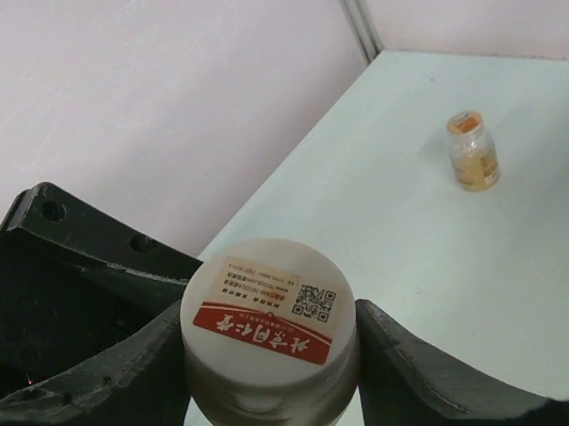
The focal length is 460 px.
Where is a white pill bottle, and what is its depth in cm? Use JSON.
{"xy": [266, 304], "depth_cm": 10.8}
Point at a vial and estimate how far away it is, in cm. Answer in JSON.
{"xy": [473, 154], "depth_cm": 52.6}
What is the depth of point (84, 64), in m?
0.606
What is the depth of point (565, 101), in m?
0.582
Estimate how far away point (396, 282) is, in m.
0.550
